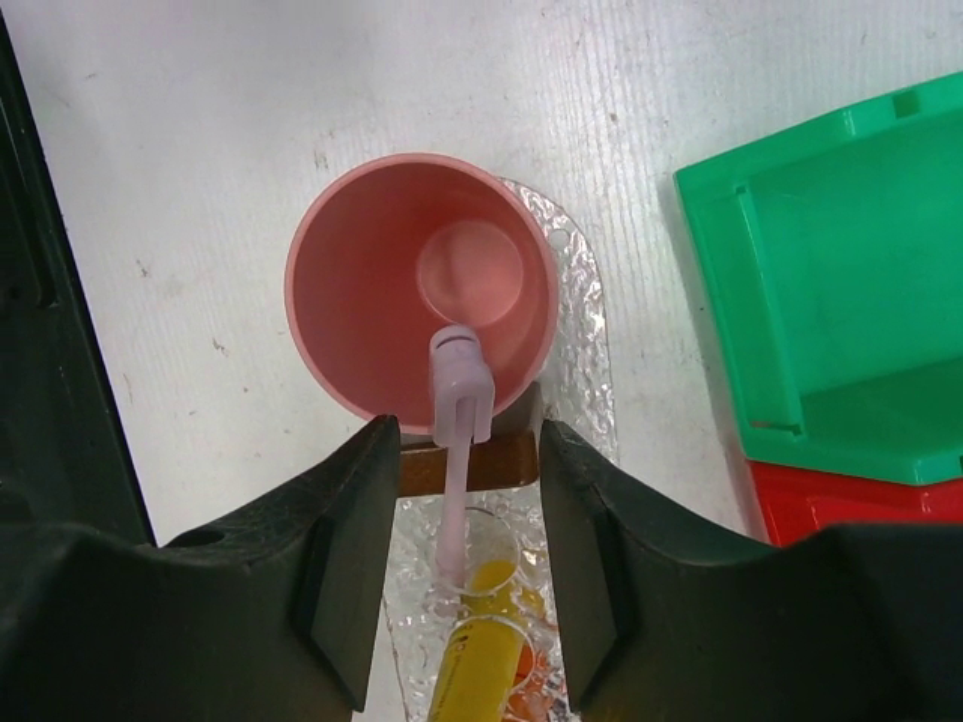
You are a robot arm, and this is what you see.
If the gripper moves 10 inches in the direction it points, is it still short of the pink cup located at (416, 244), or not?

no

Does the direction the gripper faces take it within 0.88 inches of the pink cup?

no

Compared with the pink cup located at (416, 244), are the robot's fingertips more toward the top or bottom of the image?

bottom

